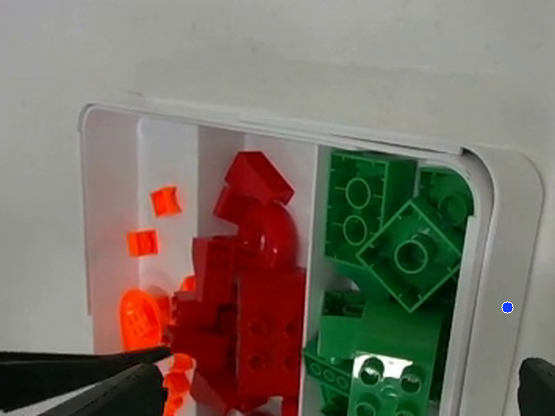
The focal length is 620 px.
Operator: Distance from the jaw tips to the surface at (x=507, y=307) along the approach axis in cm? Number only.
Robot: 7.5
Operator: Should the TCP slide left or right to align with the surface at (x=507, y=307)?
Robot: right
